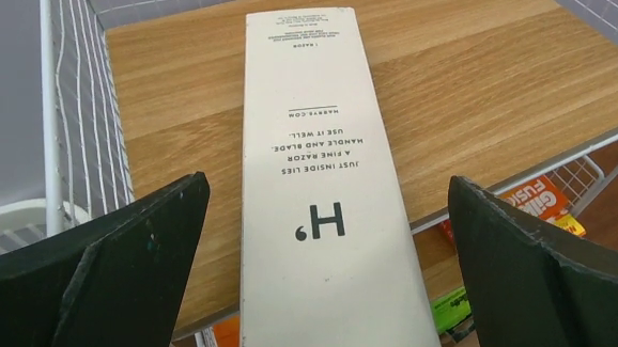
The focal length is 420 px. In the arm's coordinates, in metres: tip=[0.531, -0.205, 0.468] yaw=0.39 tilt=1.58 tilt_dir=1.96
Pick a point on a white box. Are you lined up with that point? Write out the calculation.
White box: pixel (334, 297)
Where the gripper would land if it went straight down: (326, 186)
Offset right in the picture: about 0.004 m
Offset up in the picture: about -0.038 m
Picture right, in the arm's axes = (cos(yaw), sin(yaw)) = (cos(0.39), sin(0.39)) = (0.925, 0.380)
Picture up, in the arm's axes = (-sin(yaw), cos(yaw)) = (-0.380, 0.925)
Move = offset right * picture right + offset up * picture up = 0.004 * (0.925, 0.380) + (-0.038) * (-0.380, 0.925) = (0.018, -0.034) m
Target = tip + move = (0.531, -0.205) + (0.018, -0.034) = (0.549, -0.239) m
Distance to move = sqrt(0.018^2 + (-0.034)^2) = 0.038 m
Lined up (within 0.02 m)? 0.038 >= 0.02, so no
